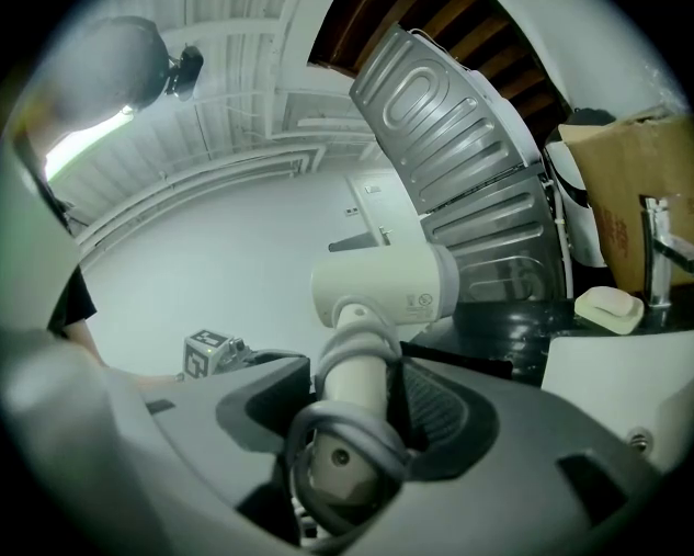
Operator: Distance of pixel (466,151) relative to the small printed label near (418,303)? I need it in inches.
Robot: 25.4
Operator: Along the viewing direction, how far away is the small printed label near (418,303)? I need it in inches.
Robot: 4.3
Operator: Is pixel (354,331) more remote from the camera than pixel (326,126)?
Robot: nope
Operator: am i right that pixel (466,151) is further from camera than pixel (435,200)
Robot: nope
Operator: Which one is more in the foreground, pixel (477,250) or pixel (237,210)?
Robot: pixel (477,250)
